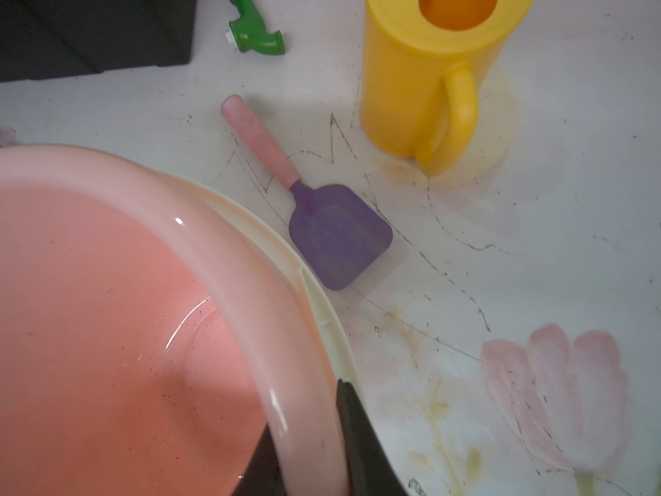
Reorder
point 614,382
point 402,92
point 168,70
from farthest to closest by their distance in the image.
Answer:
1. point 168,70
2. point 614,382
3. point 402,92

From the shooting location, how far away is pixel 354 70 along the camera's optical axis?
0.289 metres

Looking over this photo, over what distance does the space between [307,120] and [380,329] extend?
204mm

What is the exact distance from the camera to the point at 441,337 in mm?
241

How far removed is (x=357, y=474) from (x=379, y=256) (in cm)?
20.2

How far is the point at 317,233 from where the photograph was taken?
0.256 m

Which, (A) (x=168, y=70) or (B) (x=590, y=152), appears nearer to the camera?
(B) (x=590, y=152)

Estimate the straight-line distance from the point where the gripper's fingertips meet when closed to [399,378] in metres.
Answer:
0.164

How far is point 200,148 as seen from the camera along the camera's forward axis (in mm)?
288

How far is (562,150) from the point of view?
0.853 feet

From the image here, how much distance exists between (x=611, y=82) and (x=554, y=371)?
0.816 feet

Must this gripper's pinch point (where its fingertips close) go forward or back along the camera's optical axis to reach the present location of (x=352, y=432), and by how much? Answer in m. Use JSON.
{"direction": "back", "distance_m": 0.024}

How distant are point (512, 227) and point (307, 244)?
0.180m

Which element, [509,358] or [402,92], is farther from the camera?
[509,358]

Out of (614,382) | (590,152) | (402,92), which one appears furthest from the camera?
(590,152)

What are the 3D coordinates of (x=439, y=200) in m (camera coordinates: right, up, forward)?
(0.099, 0.041, 0.260)

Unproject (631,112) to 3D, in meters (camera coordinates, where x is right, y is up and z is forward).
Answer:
(0.267, 0.113, 0.261)

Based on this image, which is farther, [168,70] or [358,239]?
[168,70]

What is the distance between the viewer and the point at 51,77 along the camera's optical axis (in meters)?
0.316

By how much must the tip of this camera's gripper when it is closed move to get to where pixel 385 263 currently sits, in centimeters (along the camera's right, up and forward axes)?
(5.4, 3.6, 15.9)

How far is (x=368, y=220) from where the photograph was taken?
241mm

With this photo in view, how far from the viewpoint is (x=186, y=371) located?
155mm

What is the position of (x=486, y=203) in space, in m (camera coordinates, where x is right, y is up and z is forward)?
(0.138, 0.038, 0.257)

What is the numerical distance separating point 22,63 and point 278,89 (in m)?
0.302

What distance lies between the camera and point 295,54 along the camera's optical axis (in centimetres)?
29.8

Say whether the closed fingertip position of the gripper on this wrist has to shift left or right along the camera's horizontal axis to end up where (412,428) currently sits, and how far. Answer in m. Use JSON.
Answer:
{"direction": "right", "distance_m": 0.071}

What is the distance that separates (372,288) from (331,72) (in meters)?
0.213
